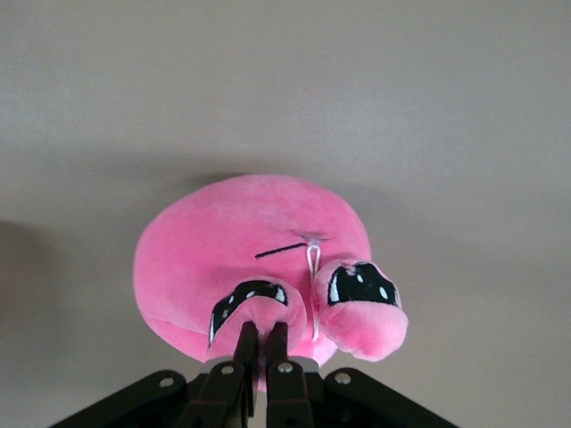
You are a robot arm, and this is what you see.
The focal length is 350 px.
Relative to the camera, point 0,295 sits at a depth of 40.0 cm.
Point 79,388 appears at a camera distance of 42.3 cm.
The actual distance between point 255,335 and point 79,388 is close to 40.3 cm.
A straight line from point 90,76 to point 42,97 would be 5.7 cm long.
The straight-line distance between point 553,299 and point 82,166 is 55.0 cm.
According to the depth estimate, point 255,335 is 14.6 cm from the camera.
